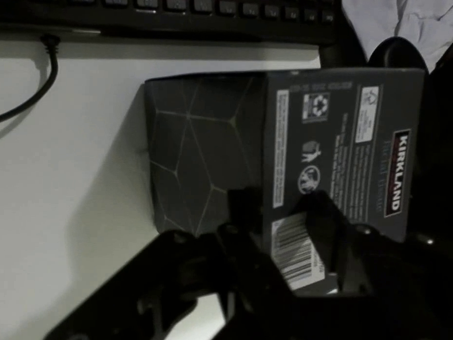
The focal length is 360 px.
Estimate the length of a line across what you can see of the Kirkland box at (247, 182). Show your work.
Actual size ≈ 16.3 cm
Edges: (151, 187), (410, 176)
Size in the image = √((410 − 151)² + (187 − 176)²) = 259 px
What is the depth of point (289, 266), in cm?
16.6
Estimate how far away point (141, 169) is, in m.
0.259
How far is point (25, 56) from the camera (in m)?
0.209
